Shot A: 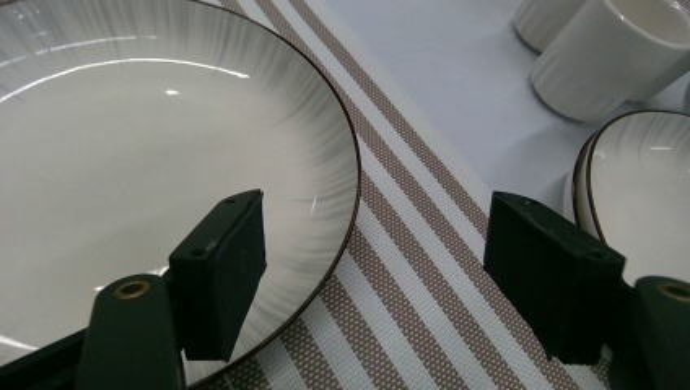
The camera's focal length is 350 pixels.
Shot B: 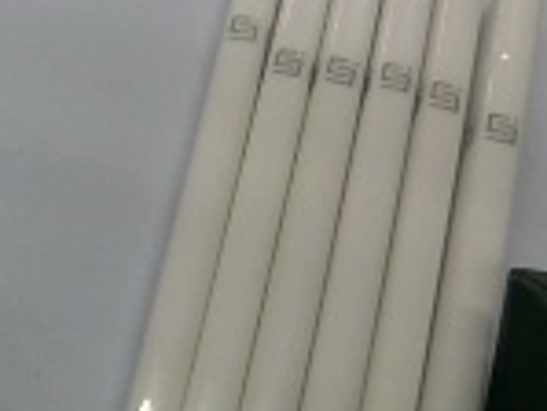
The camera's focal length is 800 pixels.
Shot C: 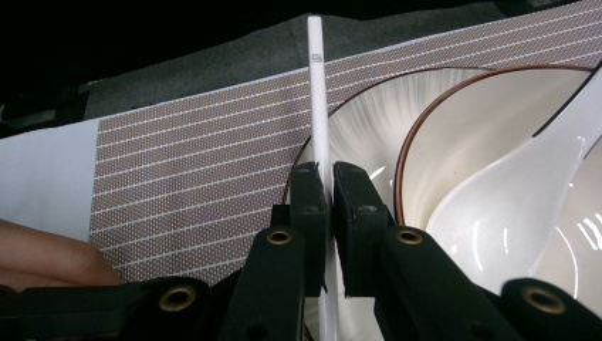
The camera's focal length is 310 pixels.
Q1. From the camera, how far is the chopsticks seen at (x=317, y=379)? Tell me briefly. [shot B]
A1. I'd say 10.1 cm.

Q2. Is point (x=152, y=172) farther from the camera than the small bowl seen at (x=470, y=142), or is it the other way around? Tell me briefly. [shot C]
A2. That's point (x=152, y=172).

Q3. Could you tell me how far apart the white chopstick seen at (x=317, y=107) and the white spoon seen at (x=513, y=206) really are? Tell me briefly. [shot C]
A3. roughly 8.9 cm

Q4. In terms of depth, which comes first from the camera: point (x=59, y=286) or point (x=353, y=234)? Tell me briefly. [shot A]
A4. Closer: point (x=59, y=286)

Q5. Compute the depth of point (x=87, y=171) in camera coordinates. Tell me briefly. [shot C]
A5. Its depth is about 21.0 cm.

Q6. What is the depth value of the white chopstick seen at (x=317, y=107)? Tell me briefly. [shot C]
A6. Roughly 11.9 cm.

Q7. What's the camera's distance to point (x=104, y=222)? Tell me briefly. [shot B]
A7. 11.5 cm.

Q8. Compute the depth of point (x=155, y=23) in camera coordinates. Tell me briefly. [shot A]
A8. Depth: 17.6 cm.

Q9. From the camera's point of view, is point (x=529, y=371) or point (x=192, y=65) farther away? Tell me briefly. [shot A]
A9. Point (x=192, y=65) is more distant.

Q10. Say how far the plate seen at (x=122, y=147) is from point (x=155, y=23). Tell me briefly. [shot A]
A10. Just about 6.6 cm.

